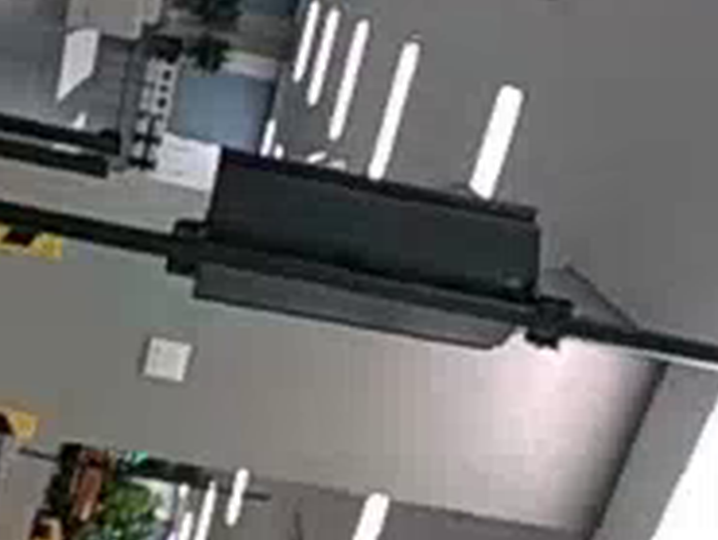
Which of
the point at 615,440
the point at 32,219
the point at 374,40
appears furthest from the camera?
the point at 374,40

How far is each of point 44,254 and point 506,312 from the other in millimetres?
1293

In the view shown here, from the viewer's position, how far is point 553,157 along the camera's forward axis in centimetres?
379.0

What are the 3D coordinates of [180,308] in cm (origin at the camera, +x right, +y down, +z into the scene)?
(-52.3, 11.3, 240.5)

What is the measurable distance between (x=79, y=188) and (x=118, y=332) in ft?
1.487

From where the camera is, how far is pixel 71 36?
611.6 centimetres

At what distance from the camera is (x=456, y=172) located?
4.965 meters

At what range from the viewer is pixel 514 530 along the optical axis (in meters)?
3.458

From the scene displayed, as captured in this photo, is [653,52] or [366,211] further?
[653,52]

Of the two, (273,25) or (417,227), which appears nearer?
(417,227)

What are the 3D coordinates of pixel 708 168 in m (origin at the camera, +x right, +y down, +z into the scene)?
(1.055, -0.312, 2.733)

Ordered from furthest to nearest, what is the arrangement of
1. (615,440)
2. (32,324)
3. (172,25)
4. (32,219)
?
(172,25) → (615,440) → (32,324) → (32,219)

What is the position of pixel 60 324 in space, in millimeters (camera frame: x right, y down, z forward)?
(-872, 159, 2358)

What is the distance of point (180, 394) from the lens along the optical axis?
248.5 centimetres

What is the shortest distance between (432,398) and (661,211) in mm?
1011

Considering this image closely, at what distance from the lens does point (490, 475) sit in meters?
2.733

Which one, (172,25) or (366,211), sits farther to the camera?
(172,25)

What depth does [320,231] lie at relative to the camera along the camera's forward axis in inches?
67.84

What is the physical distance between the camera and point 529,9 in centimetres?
434.0

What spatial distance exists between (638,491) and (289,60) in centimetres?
927.1

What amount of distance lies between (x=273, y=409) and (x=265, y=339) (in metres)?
0.230

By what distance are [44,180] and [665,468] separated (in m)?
2.039

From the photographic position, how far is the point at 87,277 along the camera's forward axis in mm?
2329
